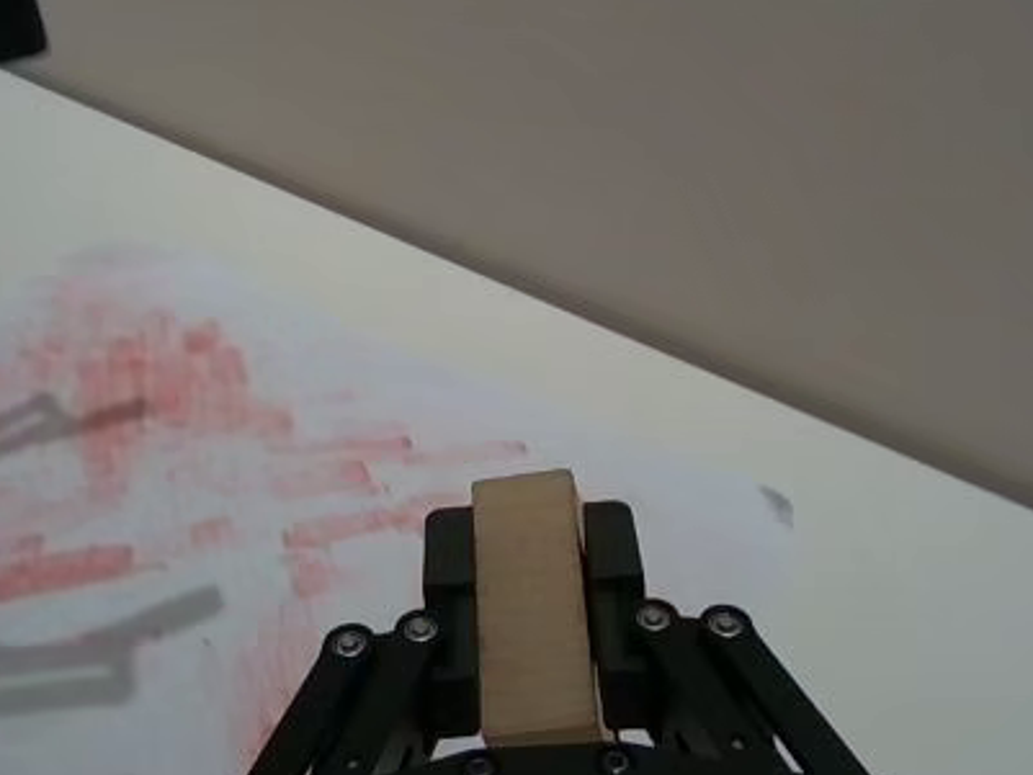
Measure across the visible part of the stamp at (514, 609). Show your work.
Physical size ≈ 1.6 cm
Endpoints: (476, 611), (582, 606)
Size in the image = √((582 − 476)² + (611 − 606)²) = 106 px
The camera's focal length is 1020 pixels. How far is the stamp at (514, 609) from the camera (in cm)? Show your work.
Distance = focal length × physical size / size in the image = 1020 × 1.6 / 106 = 15.4 cm
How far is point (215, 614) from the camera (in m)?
0.282
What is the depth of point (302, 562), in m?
0.296
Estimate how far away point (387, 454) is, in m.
0.327
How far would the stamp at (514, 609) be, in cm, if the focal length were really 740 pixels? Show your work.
Distance = focal length × physical size / size in the image = 740 × 1.6 / 106 = 11.2 cm
